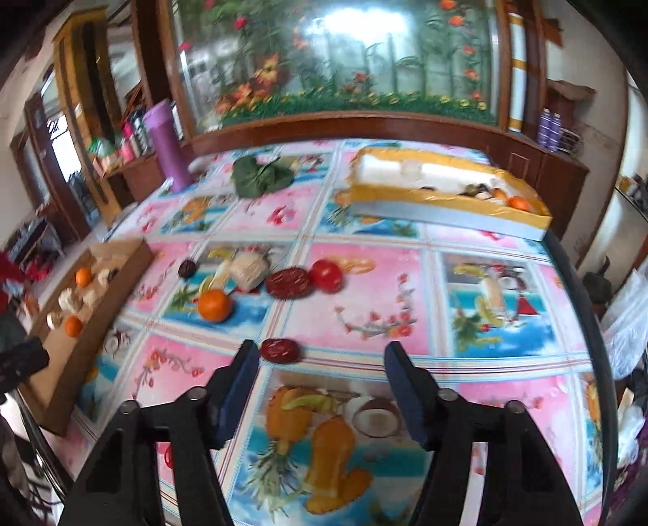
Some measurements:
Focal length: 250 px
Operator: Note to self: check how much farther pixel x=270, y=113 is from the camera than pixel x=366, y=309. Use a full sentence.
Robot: Along the optical axis, pixel x=270, y=113 is offset behind pixel x=366, y=309 by 88.6 centimeters.
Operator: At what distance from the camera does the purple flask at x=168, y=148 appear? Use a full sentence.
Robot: From the lens, the purple flask at x=168, y=148 is about 41.5 centimeters away.
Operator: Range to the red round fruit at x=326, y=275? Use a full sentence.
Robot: The camera is separated from the red round fruit at x=326, y=275 by 21.9 centimeters.
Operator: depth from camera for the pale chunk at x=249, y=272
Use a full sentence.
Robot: Relative to the camera, the pale chunk at x=249, y=272 sits at a depth of 22.8 centimeters.
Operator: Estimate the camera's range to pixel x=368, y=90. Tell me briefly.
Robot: Measured from the camera, pixel x=368, y=90 is 97.1 centimeters away.
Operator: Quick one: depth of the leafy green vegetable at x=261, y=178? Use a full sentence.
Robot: The camera sees the leafy green vegetable at x=261, y=178 at a depth of 39.3 centimeters.
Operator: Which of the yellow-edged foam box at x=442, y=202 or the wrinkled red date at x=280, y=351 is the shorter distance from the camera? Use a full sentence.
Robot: Measured from the camera, the closer of the yellow-edged foam box at x=442, y=202 and the wrinkled red date at x=280, y=351 is the wrinkled red date.
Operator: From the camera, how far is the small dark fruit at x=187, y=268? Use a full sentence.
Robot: The distance between the lens and the small dark fruit at x=187, y=268 is 26.5 centimeters.
